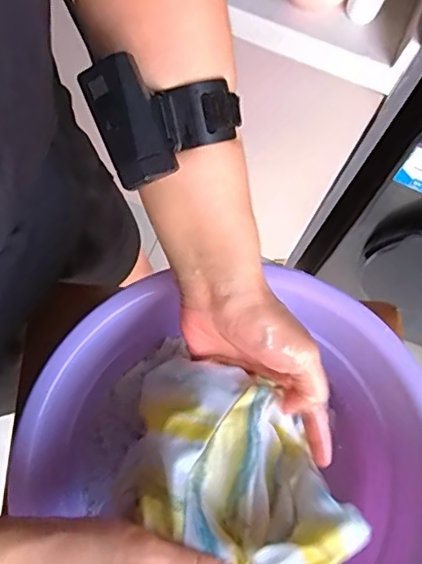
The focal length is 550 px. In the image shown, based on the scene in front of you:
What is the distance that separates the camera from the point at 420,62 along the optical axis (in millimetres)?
645

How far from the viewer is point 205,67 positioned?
0.331 metres

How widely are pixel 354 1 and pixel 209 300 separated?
1.567 ft

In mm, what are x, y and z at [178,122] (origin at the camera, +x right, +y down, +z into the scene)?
(-19, -94, 329)

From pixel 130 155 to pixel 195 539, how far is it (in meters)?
0.226

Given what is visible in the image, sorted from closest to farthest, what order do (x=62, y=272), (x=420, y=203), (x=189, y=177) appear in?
(x=189, y=177) < (x=62, y=272) < (x=420, y=203)

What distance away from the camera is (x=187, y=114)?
0.327m

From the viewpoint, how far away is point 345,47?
2.197ft

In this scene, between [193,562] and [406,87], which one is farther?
[406,87]

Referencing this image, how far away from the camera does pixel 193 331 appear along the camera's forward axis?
0.371 metres

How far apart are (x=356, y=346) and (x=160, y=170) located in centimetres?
24.5

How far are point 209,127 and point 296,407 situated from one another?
7.48 inches

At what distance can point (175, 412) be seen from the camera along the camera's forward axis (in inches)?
14.57

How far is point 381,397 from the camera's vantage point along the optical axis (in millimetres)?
465

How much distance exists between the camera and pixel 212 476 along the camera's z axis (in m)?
0.361

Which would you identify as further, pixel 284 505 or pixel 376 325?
pixel 376 325

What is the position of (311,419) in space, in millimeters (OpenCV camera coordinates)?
(75, 102, 413)

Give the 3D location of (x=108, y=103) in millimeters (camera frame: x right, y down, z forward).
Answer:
(-56, -96, 299)

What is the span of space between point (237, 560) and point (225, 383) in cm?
10.9

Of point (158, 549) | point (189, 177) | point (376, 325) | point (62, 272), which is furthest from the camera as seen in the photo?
point (62, 272)

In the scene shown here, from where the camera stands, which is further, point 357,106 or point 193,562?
point 357,106

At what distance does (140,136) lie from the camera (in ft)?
0.980

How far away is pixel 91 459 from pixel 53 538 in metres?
0.185
